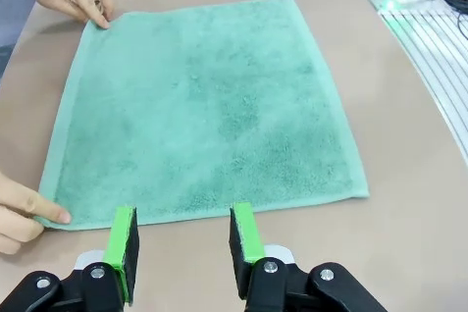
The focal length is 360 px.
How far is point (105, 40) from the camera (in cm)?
51.2
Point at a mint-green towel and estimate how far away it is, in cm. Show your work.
Location: (197, 111)
Opposite edges: (54, 126), (339, 98)
Size in pixels = √((339 - 54)² + (126 - 98)²) = 286 px
Physical size ≈ 34.5 cm
Depth = focal length × physical size / size in pixels = 360 × 34.5 / 286 = 43.4 cm
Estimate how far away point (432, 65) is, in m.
0.590
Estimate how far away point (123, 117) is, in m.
0.415
